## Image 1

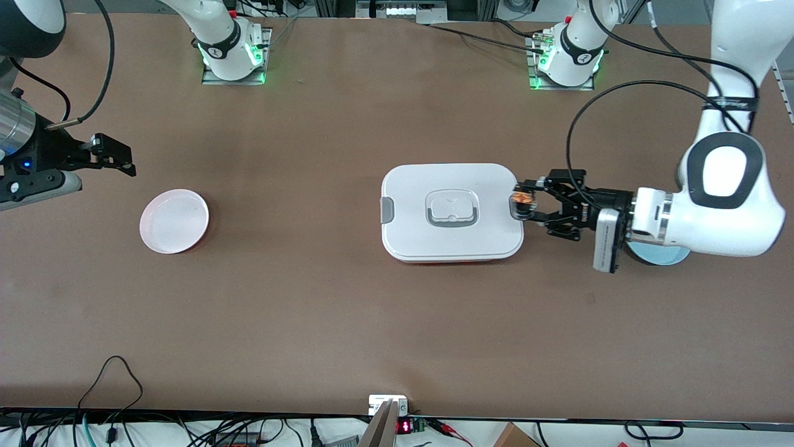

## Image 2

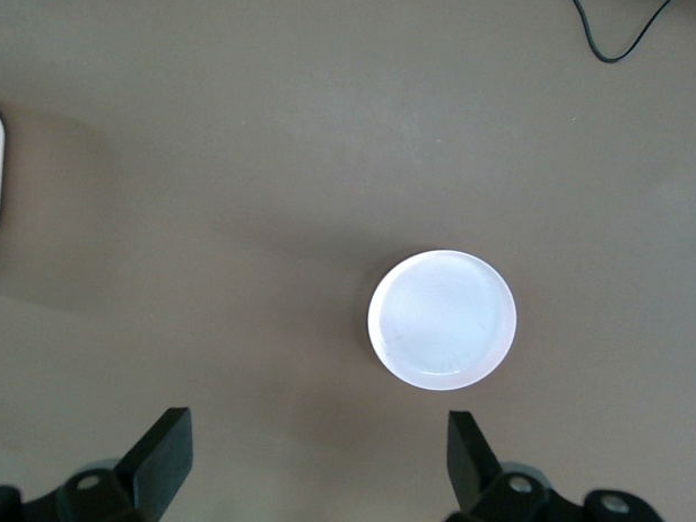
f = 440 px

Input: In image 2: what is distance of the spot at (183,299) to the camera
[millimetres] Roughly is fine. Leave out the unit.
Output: 591
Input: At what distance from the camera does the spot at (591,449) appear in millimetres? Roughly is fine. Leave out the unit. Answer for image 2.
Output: 584
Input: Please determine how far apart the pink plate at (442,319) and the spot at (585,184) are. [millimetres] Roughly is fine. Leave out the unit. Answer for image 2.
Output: 240
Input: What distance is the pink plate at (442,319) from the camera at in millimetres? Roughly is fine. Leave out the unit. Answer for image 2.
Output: 562
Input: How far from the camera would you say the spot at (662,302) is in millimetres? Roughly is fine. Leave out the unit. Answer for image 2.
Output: 542
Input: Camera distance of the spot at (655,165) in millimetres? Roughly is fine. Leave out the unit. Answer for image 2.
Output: 514
